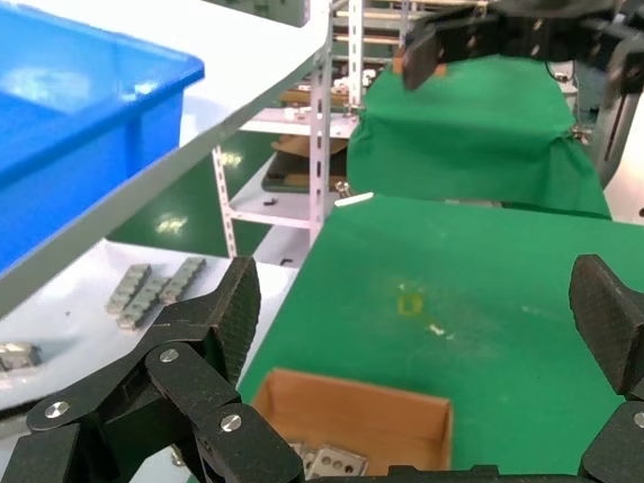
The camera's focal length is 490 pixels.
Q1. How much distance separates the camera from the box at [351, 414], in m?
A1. 0.476 meters

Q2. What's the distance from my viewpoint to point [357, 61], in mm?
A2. 1368 millimeters

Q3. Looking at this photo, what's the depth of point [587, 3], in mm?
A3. 289 millimeters

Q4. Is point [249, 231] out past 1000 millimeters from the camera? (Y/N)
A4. Y

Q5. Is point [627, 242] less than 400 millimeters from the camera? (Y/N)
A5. N

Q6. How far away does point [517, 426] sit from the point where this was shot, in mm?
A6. 515 millimeters

